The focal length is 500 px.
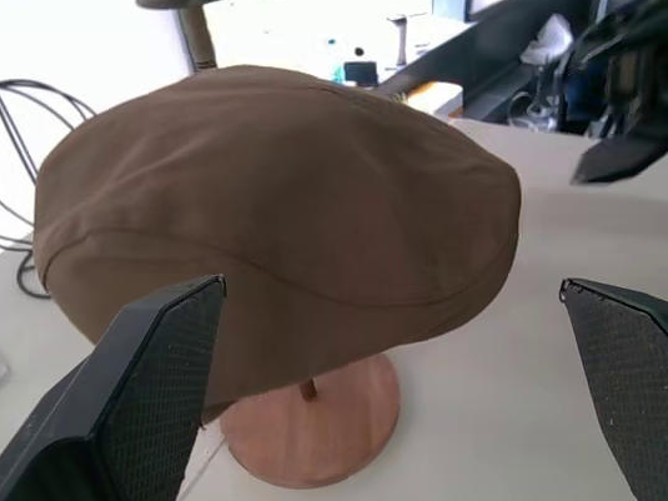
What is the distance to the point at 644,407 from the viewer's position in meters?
0.075

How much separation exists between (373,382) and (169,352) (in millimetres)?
322

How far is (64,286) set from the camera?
0.608 ft

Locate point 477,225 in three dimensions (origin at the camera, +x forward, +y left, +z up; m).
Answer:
(0.215, -0.063, 0.011)

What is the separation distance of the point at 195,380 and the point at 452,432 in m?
0.307

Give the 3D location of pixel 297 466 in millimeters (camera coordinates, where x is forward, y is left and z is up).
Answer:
(336, 25, -149)

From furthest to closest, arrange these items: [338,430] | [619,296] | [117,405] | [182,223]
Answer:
[338,430], [182,223], [619,296], [117,405]

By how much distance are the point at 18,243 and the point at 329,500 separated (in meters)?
0.489

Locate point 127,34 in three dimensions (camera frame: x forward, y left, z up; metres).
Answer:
(0.907, 0.377, 0.396)

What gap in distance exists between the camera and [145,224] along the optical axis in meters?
0.173

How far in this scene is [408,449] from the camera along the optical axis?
0.347 metres

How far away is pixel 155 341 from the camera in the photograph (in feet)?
0.236

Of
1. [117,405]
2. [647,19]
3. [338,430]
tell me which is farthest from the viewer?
[338,430]

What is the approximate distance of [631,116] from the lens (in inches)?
9.63

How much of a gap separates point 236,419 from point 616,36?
339 mm

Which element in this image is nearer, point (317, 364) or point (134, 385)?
point (134, 385)

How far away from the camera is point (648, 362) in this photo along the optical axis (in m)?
0.074

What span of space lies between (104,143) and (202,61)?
1.664 feet

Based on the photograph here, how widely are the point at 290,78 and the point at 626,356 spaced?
7.27 inches

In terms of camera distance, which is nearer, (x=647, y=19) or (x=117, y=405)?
(x=117, y=405)

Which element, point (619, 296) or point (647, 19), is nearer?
point (619, 296)

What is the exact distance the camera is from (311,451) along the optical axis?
34.3 cm

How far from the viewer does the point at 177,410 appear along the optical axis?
7.9cm
